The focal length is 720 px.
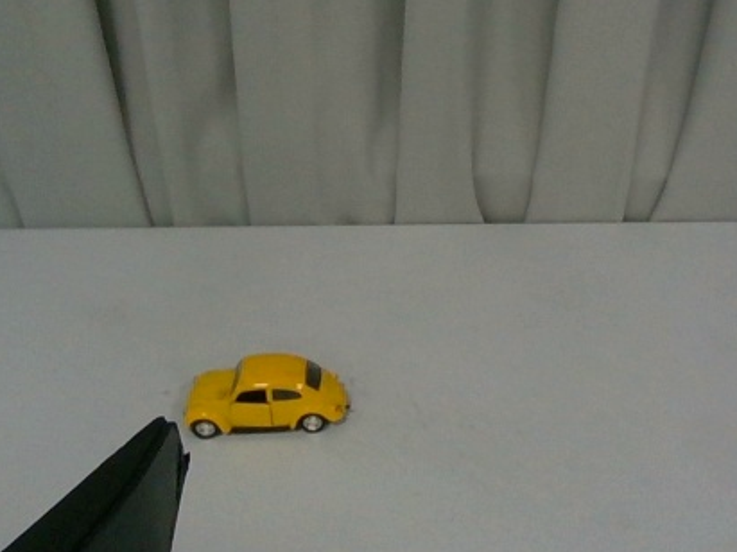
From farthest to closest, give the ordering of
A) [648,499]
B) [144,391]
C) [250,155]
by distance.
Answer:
[250,155], [144,391], [648,499]

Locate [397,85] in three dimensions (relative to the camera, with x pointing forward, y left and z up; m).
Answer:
(0.593, -0.024, 0.159)

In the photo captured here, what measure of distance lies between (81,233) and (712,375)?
58.6cm

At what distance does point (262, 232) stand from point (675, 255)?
392 mm

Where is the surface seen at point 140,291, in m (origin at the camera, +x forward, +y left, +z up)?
(0.623, 0.197, -0.013)

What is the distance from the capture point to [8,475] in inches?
17.59

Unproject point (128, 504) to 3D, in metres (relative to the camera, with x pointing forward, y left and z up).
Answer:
(0.083, 0.028, -0.026)

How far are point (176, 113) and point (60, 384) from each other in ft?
0.788

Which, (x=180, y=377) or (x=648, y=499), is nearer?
(x=648, y=499)

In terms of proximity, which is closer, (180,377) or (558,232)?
(180,377)

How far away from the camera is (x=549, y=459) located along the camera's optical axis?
17.38 inches

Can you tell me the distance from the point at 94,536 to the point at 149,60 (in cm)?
55.3

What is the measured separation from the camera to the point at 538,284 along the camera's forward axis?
0.614 m

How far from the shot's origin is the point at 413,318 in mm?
575

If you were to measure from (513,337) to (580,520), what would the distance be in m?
0.172

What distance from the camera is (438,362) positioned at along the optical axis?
0.523 meters

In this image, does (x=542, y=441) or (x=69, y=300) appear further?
(x=69, y=300)

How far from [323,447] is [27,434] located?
7.80 inches

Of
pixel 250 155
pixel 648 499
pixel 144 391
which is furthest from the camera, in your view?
pixel 250 155

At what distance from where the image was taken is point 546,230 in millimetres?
696

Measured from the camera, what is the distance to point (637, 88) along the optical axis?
0.577 metres

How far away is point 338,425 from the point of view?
47.3 centimetres

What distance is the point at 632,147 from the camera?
0.609 m
